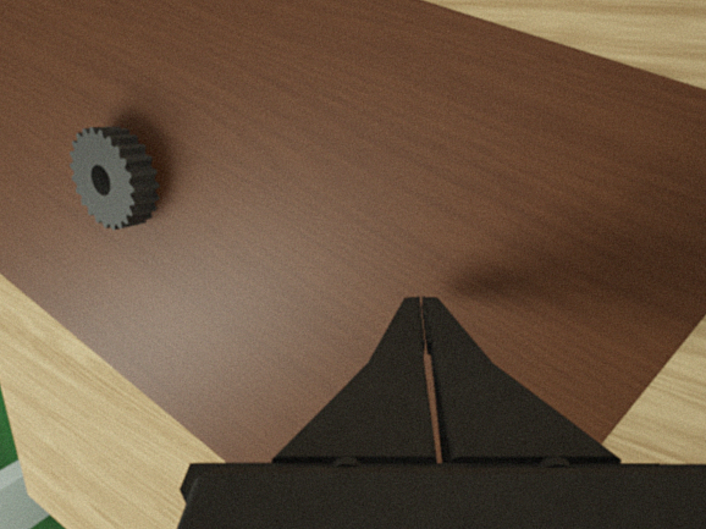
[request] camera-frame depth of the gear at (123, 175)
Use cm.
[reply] 18.1
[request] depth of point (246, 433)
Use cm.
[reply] 20.9
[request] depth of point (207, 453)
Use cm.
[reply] 23.3
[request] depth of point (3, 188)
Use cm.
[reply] 26.1
